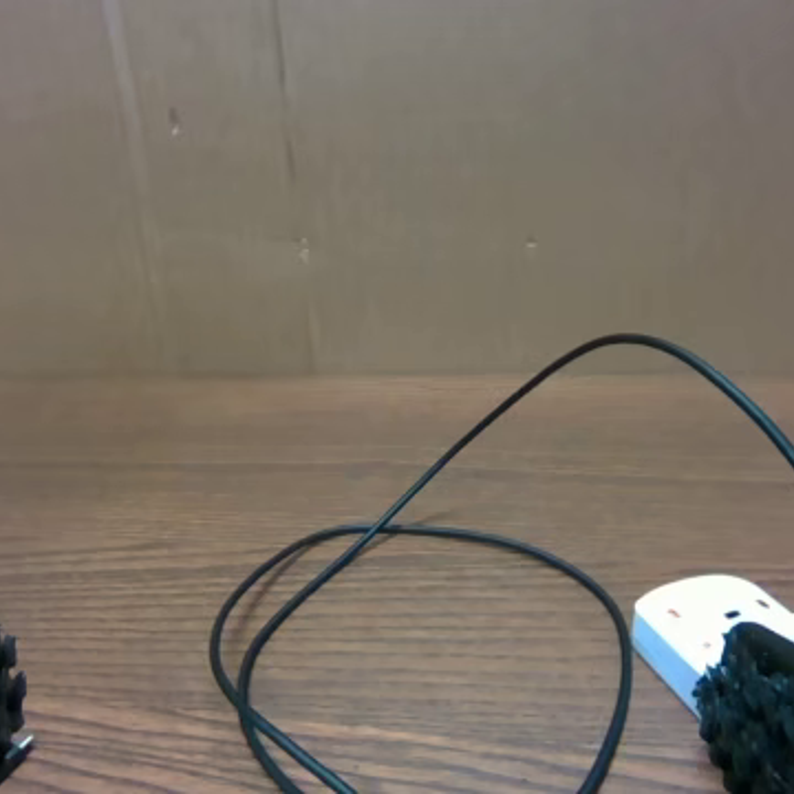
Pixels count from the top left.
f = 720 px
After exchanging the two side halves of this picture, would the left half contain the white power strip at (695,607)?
yes

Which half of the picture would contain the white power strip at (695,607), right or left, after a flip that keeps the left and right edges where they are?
right

